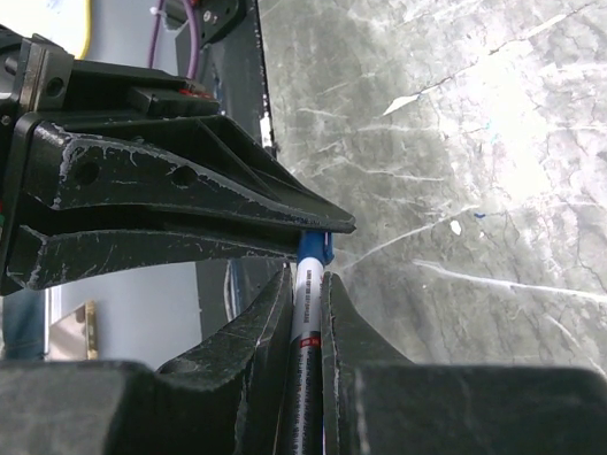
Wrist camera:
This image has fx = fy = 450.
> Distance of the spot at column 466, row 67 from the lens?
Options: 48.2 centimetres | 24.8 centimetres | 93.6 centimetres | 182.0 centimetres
24.8 centimetres
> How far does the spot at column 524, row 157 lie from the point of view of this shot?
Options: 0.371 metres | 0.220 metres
0.220 metres
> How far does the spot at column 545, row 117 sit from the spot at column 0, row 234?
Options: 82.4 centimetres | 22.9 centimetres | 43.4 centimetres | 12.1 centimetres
22.9 centimetres
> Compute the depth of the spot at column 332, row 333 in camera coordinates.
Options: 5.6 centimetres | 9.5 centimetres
9.5 centimetres
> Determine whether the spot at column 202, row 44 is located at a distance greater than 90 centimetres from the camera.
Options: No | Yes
No
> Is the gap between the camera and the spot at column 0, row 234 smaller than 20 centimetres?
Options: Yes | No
Yes
